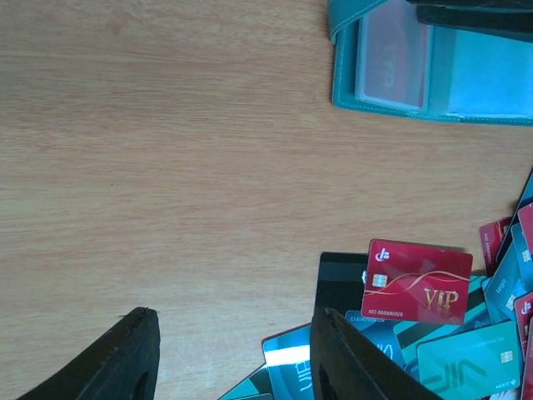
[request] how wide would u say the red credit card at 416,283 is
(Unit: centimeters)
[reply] 5.4
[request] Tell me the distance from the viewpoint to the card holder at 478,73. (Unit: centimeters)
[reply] 23.9
